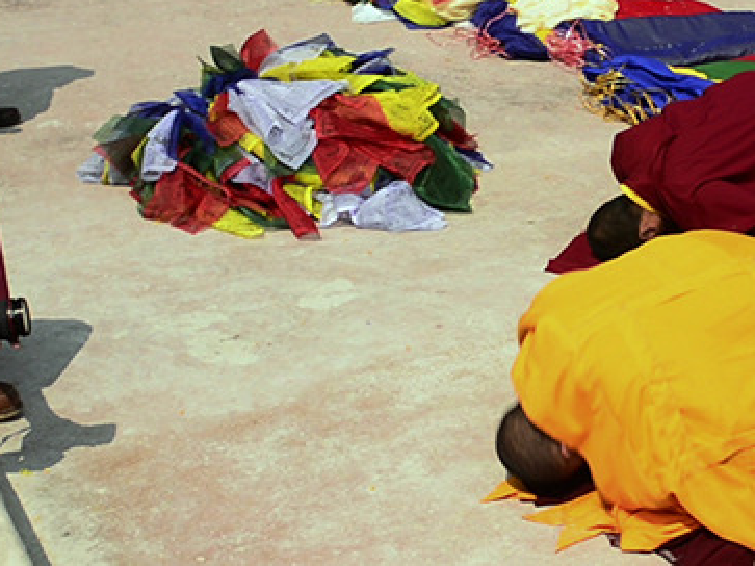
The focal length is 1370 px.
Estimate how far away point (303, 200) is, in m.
5.336
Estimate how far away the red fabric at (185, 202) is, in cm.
529.7
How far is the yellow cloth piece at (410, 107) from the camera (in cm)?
549.2
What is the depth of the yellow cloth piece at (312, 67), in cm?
568.4
